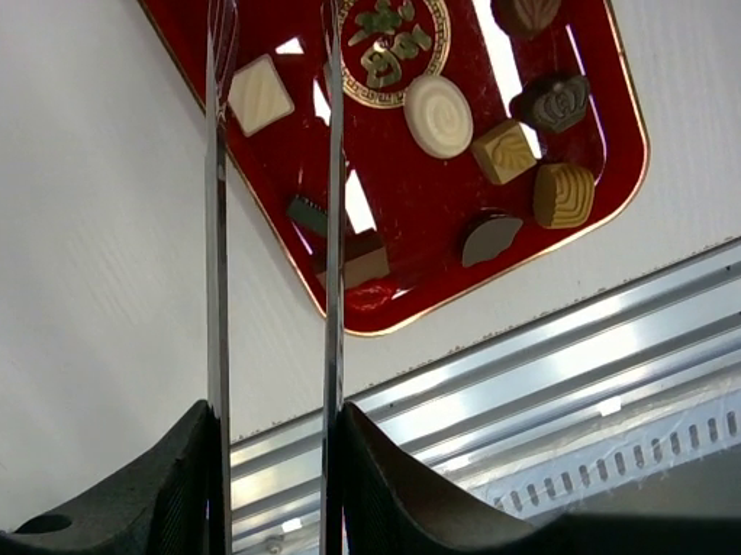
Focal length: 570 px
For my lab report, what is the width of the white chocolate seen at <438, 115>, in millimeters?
Approximately 28 millimeters.
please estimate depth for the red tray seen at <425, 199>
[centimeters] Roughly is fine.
It's about 28 centimeters away.
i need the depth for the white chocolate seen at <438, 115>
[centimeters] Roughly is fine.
I'd estimate 25 centimeters.
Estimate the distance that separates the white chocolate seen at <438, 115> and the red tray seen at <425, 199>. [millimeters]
Straight line: 40 millimeters.
